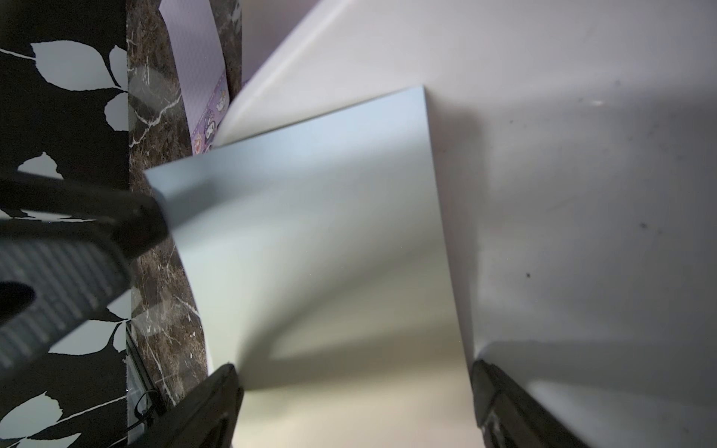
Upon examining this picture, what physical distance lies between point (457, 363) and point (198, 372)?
31.2 centimetres

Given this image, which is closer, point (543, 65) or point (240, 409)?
point (543, 65)

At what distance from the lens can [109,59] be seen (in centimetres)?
45.5

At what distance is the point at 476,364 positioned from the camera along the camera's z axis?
9.3cm

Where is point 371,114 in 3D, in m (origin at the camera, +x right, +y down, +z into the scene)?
(0.005, -0.031, 0.073)

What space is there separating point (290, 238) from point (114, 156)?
0.615 metres

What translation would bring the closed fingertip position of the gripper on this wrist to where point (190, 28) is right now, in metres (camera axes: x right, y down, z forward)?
(-0.168, -0.242, 0.160)

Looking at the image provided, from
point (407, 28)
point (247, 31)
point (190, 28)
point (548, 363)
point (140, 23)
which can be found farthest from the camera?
point (140, 23)

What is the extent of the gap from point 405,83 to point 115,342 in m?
0.771

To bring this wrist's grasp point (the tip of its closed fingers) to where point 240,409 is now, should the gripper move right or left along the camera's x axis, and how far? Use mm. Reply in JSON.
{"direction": "left", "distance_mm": 43}

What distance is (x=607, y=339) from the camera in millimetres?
73

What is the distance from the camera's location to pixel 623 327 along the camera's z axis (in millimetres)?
71

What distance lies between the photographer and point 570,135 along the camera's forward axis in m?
0.070

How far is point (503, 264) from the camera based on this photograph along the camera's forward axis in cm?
8.8

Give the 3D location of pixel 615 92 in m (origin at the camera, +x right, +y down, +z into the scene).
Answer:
(0.066, -0.032, 0.063)

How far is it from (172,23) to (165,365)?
42.2 centimetres

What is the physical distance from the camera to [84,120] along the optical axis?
1.472ft

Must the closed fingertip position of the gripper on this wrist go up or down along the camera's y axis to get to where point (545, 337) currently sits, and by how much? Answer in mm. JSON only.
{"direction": "up", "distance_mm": 18}

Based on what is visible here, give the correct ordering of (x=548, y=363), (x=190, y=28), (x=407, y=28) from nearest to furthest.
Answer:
(x=407, y=28) < (x=548, y=363) < (x=190, y=28)

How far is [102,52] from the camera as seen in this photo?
44.9 cm

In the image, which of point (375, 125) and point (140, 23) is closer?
point (375, 125)

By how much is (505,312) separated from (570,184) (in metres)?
0.043

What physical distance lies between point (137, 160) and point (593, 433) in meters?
0.585

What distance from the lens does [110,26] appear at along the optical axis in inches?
17.68

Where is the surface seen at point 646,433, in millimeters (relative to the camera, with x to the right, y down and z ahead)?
(80, 52, 69)

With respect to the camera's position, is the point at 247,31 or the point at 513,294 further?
the point at 247,31

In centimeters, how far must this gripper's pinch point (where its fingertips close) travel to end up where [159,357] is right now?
44.9
